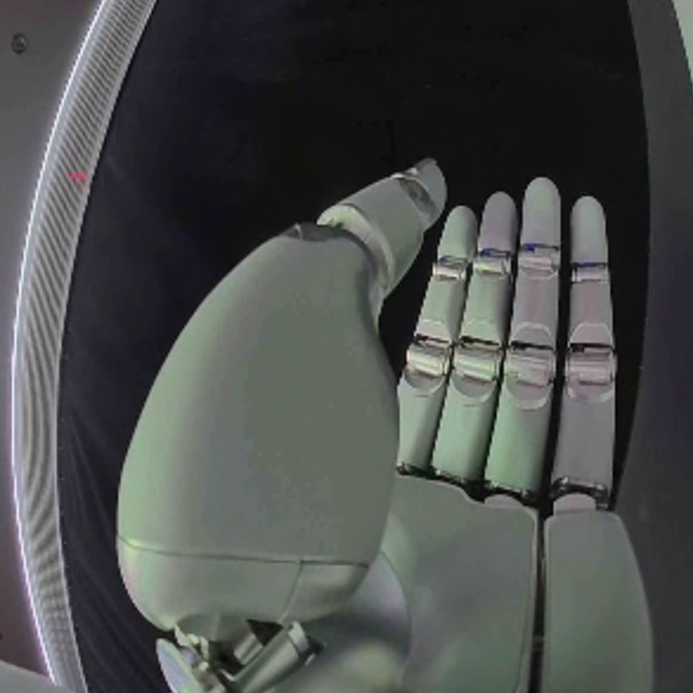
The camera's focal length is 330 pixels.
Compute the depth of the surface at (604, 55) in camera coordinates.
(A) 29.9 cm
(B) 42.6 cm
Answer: B
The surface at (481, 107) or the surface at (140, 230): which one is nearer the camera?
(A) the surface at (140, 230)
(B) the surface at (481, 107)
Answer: B
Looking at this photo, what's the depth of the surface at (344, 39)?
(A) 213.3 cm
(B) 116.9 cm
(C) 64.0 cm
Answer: C
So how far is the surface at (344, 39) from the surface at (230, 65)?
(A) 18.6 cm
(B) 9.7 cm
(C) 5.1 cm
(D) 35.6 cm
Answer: D
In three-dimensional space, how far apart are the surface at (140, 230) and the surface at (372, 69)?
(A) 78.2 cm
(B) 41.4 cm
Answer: A
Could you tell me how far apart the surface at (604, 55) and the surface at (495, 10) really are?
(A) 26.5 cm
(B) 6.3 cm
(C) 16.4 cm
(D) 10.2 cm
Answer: A
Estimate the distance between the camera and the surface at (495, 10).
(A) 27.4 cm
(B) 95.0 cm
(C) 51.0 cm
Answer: C
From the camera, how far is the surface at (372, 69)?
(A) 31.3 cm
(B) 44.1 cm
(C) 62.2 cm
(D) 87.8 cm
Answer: C
